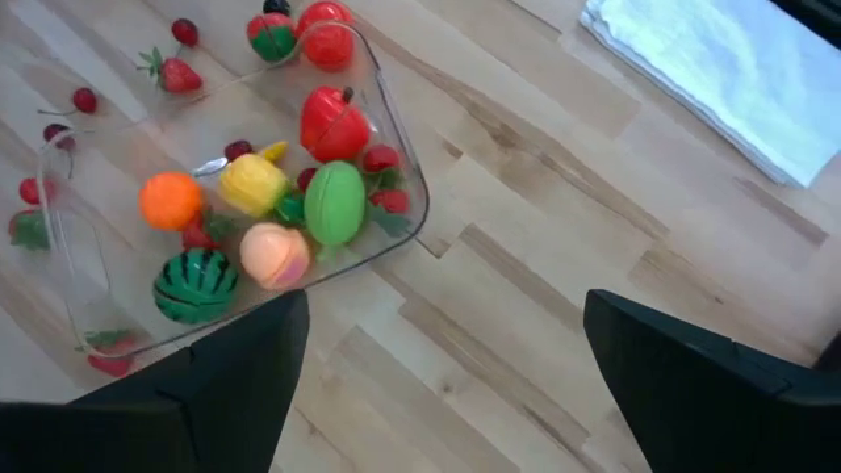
Ranking the objects by how close they appear to the image's bottom edge, closest first, does the striped green watermelon rank above the strawberry at (179, 80)?
Answer:
yes
Is it true that the strawberry at (179, 80) is anywhere but the left half of the image?
Answer:
no
